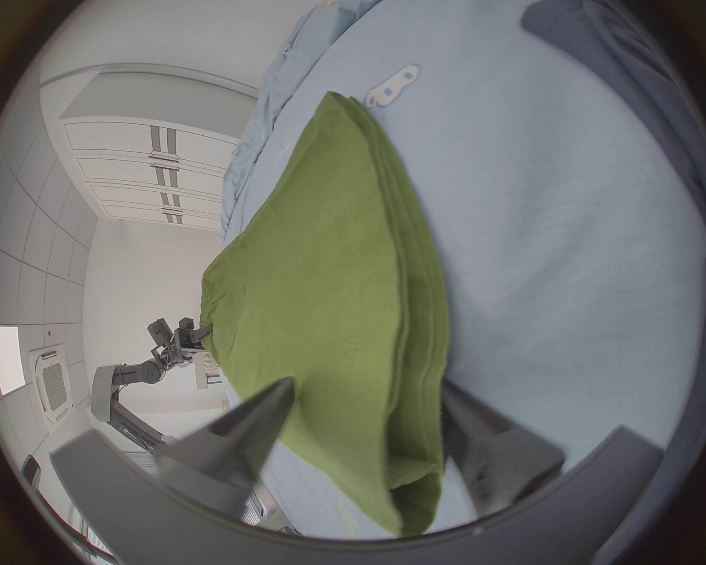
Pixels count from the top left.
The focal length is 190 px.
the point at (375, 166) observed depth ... 9.6 centimetres
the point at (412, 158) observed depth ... 8.9 centimetres
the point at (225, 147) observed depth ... 94.5 centimetres
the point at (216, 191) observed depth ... 136.1 centimetres
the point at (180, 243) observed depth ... 189.5 centimetres
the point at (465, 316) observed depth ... 6.7 centimetres
